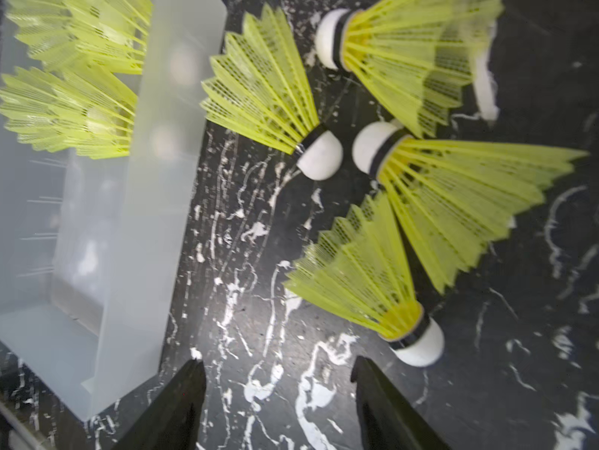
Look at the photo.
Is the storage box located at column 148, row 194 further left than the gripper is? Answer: yes
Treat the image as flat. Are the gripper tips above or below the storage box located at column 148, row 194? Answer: below
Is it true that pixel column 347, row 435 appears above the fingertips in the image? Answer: no
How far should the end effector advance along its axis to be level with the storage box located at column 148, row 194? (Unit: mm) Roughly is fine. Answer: 94
